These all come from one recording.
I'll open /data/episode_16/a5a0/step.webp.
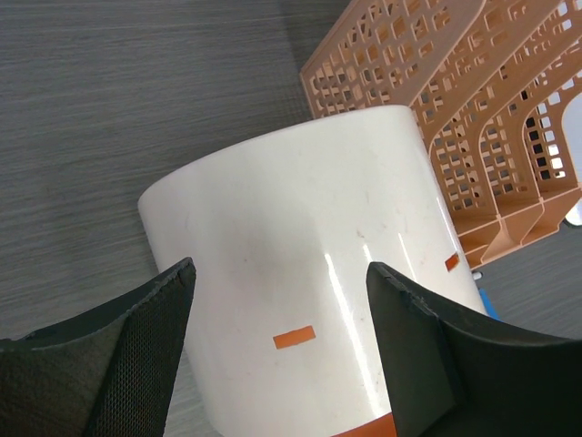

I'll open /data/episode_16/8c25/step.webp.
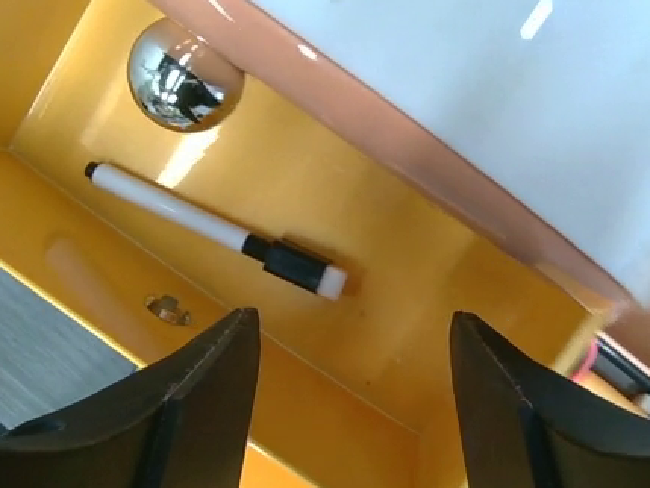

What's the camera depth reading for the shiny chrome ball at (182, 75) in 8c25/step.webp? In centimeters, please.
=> approx. 21.7 centimeters
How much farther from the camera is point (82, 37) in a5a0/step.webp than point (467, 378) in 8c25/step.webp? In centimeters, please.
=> 26.7 centimeters
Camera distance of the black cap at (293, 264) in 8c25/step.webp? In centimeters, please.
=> approx. 22.3 centimeters
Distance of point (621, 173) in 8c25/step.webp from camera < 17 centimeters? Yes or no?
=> yes
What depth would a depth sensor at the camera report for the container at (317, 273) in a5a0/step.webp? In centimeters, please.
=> approx. 18.9 centimeters
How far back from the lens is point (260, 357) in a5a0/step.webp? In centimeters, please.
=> approx. 19.2 centimeters
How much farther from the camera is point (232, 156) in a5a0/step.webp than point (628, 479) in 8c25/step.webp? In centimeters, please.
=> 14.2 centimeters
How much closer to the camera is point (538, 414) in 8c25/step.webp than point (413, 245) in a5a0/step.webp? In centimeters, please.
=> 12.9 centimeters
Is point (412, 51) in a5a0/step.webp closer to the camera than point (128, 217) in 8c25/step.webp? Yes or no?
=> no
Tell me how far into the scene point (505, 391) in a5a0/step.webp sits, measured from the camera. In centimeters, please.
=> approx. 6.0 centimeters
